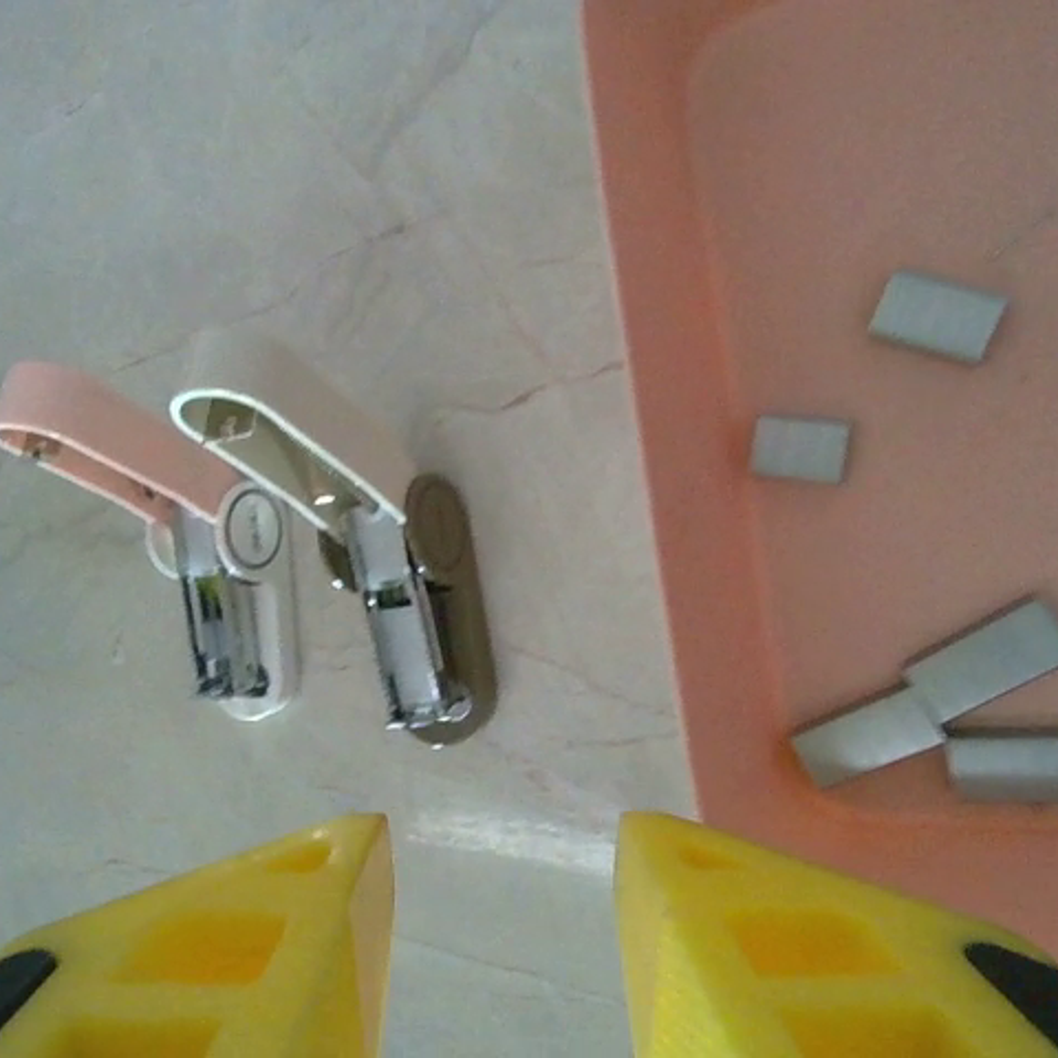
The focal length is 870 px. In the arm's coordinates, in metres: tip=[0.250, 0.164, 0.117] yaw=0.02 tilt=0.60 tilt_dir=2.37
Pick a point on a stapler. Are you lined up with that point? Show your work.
Stapler: at (190, 541)
Going straight down, the gripper lands at: (709, 669)
Offset right in the picture ~ -0.130 m
Offset up in the picture ~ 0.028 m
Picture right, in the arm's axes = (cos(yaw), sin(yaw)) = (cos(0.02), sin(0.02)) = (1.000, 0.020)
Picture up, in the arm's axes = (-sin(yaw), cos(yaw)) = (-0.020, 1.000)
Move = offset right * picture right + offset up * picture up = -0.130 * (1.000, 0.020) + 0.028 * (-0.020, 1.000) = (-0.131, 0.025) m
Target = tip + move = (0.250, 0.164) + (-0.131, 0.025) = (0.119, 0.189) m
Distance to move = sqrt((-0.131)**2 + 0.025**2) = 0.133 m
Lined up (within 0.02 m)? 0.133 >= 0.02, so no
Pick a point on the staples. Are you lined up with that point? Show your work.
Staples: at (992, 657)
Going straight down, the gripper lands at: (709, 669)
Offset right in the picture ~ 0.053 m
Offset up in the picture ~ 0.007 m
Picture right, in the arm's axes = (cos(yaw), sin(yaw)) = (cos(0.02), sin(0.02)) = (1.000, 0.020)
Picture up, in the arm's axes = (-sin(yaw), cos(yaw)) = (-0.020, 1.000)
Move = offset right * picture right + offset up * picture up = 0.053 * (1.000, 0.020) + 0.007 * (-0.020, 1.000) = (0.053, 0.008) m
Target = tip + move = (0.250, 0.164) + (0.053, 0.008) = (0.303, 0.172) m
Distance to move = sqrt(0.053**2 + 0.008**2) = 0.054 m
Lined up (within 0.02 m)? 0.054 >= 0.02, so no
